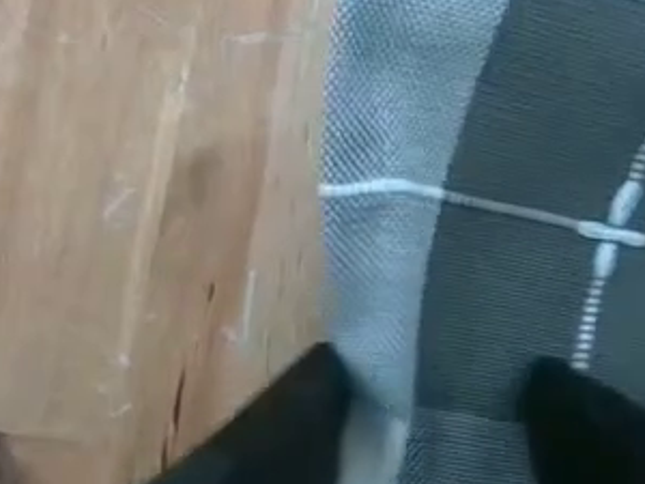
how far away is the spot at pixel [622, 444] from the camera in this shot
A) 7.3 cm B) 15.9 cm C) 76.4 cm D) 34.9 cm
A) 7.3 cm

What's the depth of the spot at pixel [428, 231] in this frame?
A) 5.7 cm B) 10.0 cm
B) 10.0 cm

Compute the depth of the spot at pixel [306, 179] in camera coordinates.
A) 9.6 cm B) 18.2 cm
A) 9.6 cm

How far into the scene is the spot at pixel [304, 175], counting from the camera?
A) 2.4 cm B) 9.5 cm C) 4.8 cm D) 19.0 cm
B) 9.5 cm

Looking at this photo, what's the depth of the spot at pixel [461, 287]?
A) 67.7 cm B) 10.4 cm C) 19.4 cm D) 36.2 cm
B) 10.4 cm

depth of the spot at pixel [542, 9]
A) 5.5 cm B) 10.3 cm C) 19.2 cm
B) 10.3 cm

